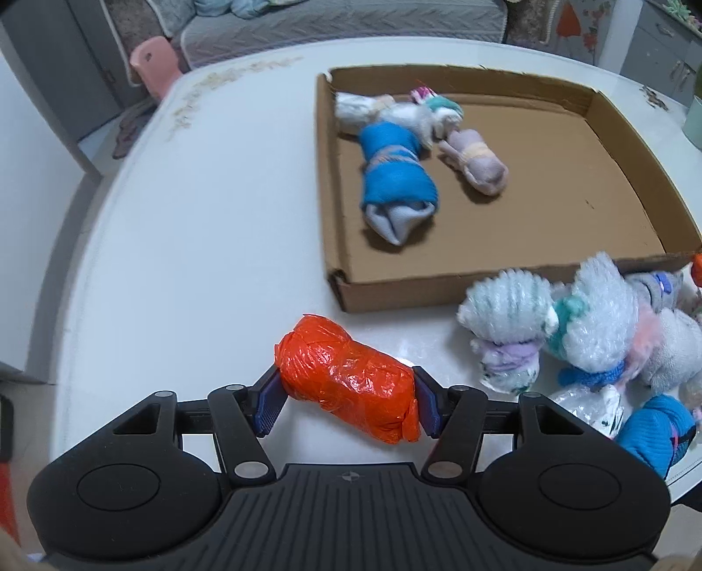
* **range to pixel <228, 152>:** 27.1 cm
* **depth of pixel <394, 467>:** 6.5 cm
* **farther target (pixel <505, 367>, pixel <411, 322>):** pixel <411, 322>
* **farther from viewpoint pixel <151, 158> vs pixel <171, 362>:** pixel <151, 158>
* **depth reading for pixel <171, 301>:** 21.6 cm
* **d(pixel <394, 467>, pixel <228, 152>):** 31.3 cm
* **direct distance pixel <411, 322>–pixel <171, 301>:** 17.7 cm
